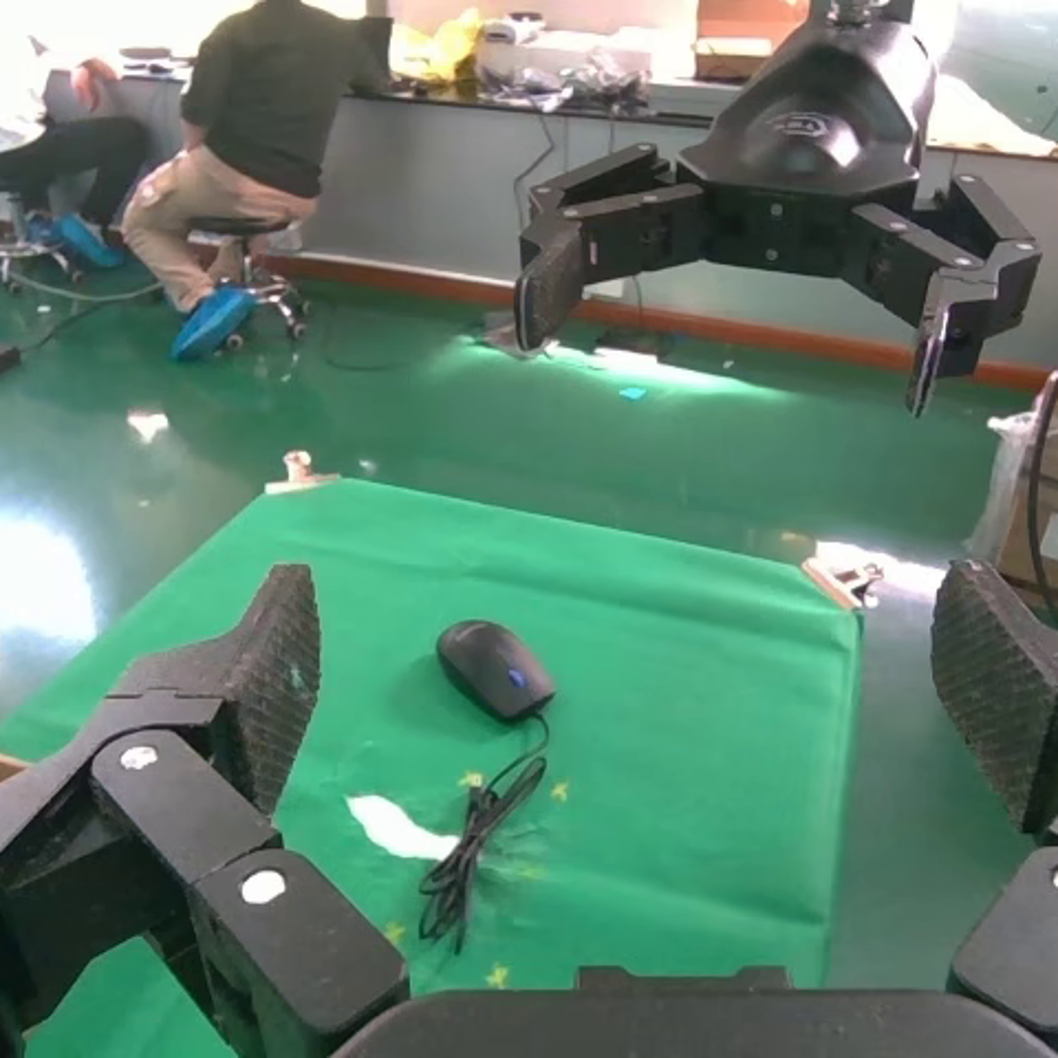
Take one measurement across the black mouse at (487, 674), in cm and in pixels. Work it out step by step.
Real span: about 5.6 cm
Endpoints: (468, 694), (521, 641)
Apparent span = sqrt((521 - 468)^2 + (694 - 641)^2) = 75 px
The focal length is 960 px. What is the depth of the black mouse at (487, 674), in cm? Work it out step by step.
Distance = focal length * real span / apparent span = 960 * 5.6 / 75 = 71.7 cm
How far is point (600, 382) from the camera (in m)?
2.58
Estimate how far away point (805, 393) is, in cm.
259.0
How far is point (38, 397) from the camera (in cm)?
236.9
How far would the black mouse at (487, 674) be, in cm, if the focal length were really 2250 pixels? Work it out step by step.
Distance = focal length * real span / apparent span = 2250 * 5.6 / 75 = 168.0 cm
